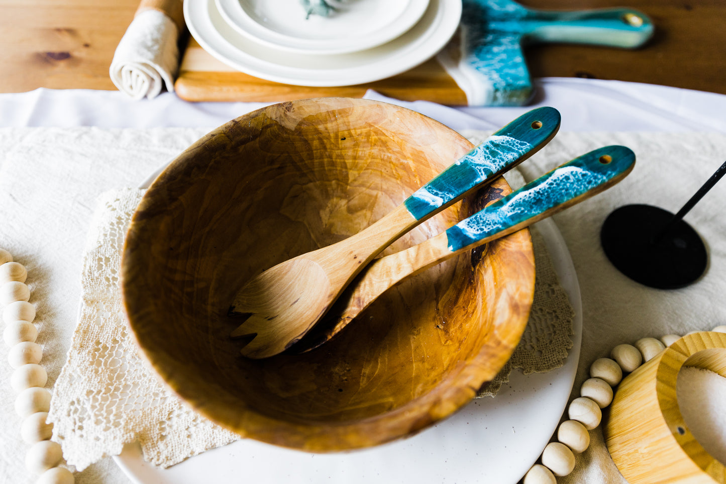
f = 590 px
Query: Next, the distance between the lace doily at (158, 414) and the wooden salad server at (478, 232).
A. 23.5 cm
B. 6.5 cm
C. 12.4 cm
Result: A
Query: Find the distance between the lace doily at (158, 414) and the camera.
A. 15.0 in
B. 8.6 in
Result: A
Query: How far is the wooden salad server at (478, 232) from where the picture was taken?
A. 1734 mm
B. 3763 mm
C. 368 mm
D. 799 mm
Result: C
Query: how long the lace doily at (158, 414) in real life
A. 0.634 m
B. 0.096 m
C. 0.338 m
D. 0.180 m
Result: C
